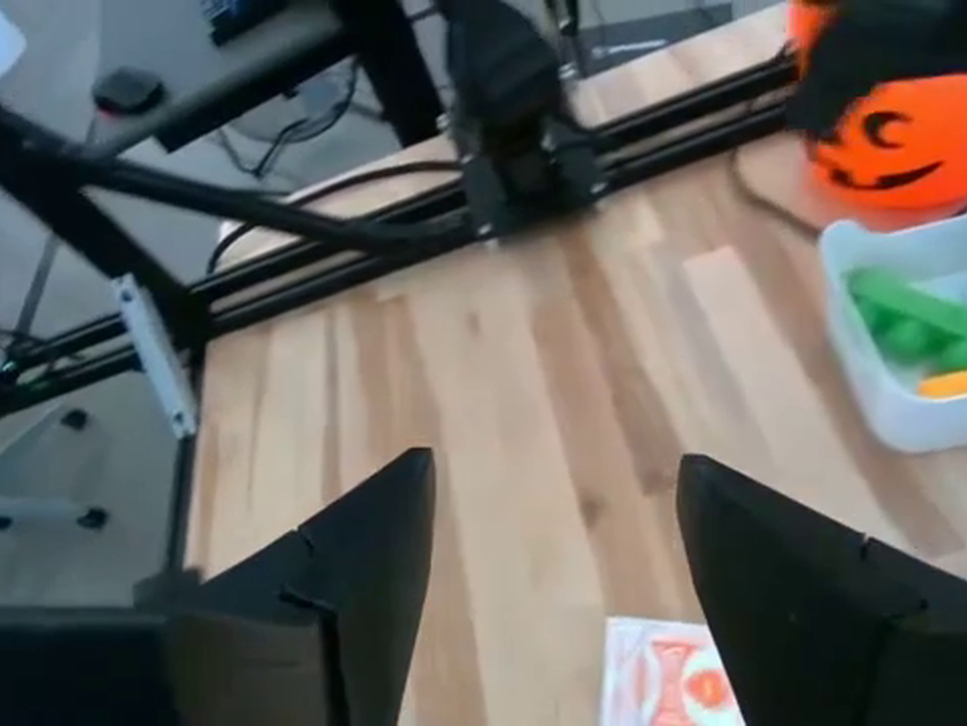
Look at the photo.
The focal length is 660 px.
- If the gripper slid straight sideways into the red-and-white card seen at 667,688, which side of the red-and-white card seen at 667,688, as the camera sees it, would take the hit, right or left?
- left
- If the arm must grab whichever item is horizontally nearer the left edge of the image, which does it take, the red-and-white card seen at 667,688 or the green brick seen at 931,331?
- the red-and-white card
